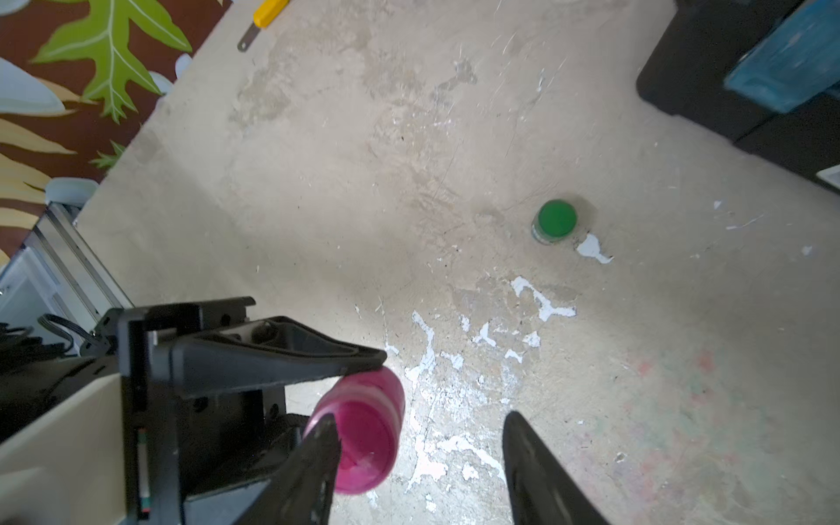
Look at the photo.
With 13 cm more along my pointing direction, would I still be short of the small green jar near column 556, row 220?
yes
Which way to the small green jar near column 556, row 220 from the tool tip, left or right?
Easy: right.
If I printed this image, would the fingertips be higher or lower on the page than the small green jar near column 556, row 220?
In the image, the fingertips appear lower than the small green jar near column 556, row 220.
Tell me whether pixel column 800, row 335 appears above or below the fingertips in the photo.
Pixel column 800, row 335 appears above the fingertips in the photo.
